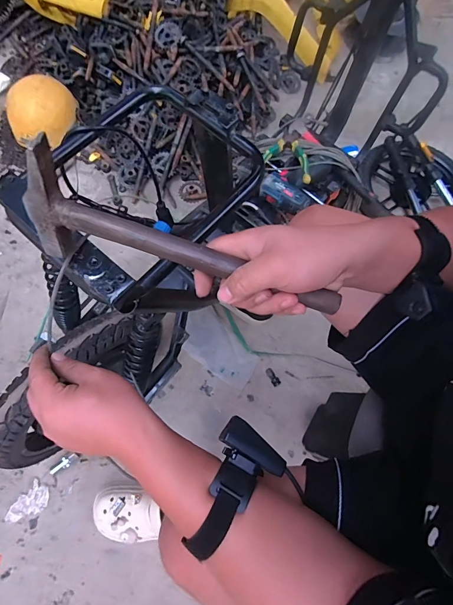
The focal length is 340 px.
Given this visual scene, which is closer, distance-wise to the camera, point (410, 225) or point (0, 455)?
point (410, 225)

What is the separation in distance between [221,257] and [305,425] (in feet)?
2.49

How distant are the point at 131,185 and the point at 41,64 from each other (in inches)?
24.07

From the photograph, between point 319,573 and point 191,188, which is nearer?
point 319,573

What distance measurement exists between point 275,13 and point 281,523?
178.3 centimetres

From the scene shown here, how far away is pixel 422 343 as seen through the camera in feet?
1.40

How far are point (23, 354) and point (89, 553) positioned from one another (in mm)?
539

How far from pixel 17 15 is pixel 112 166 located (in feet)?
3.01

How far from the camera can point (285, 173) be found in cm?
79.8

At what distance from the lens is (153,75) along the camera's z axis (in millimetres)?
1180

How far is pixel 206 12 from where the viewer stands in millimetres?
1185

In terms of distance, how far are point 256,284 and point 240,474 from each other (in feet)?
0.61

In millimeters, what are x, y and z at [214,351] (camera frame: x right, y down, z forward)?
(-34, 138, 963)

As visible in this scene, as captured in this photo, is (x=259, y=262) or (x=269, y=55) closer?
(x=259, y=262)

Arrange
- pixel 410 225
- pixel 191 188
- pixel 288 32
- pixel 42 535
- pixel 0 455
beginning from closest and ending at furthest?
pixel 410 225
pixel 0 455
pixel 42 535
pixel 191 188
pixel 288 32

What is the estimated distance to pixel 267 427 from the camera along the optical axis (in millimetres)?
922

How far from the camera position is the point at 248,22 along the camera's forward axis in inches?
61.02

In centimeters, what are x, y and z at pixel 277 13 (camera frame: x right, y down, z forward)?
(21.1, -119.4, 142.2)

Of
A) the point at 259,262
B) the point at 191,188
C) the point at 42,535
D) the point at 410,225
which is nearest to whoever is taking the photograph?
the point at 259,262

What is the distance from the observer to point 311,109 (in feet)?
5.02

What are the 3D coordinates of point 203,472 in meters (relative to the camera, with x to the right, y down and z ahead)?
(-0.021, 0.154, 0.312)

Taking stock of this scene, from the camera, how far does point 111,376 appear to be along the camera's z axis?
34.3 centimetres

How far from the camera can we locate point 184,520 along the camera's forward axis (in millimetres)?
303
